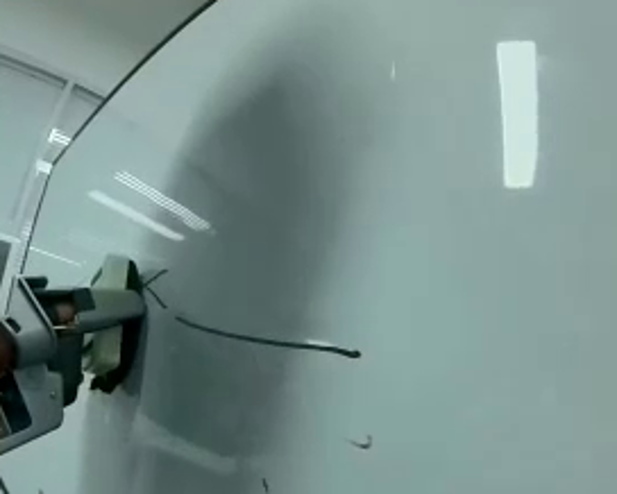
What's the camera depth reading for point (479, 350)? 14.2 centimetres.
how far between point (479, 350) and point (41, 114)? 179.5 centimetres.
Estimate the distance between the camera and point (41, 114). 129.2 centimetres.
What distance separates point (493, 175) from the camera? 17.3 centimetres.
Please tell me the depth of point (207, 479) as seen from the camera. 19.0 centimetres.
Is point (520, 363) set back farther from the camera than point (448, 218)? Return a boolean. False
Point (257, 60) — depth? 36.1 centimetres.
